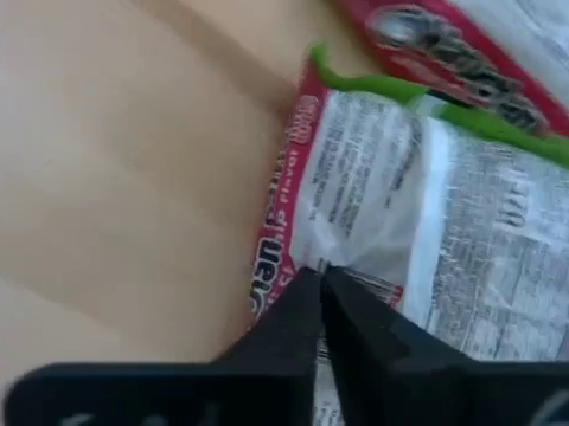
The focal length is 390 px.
Report the depth value at pixel column 343, row 220. (in cm) 10.8
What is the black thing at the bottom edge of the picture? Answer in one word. Gripper
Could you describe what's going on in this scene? A black gripper reaches in from the bottom over a crinkly packet with a white printed back, a red side and a green strip along its top edge. Part of another red and white packet shows in the upper right corner. Both lie on a plain, pale tan surface, and the picture is rather blurry.
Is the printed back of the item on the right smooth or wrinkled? Wrinkled
Can you tell me whether pixel column 134, row 124 or pixel column 234, row 407 is closer to the camera? pixel column 234, row 407
For this image, determine the depth of the silvery-white noodle packet at column 467, row 225. (in cm) 10.9
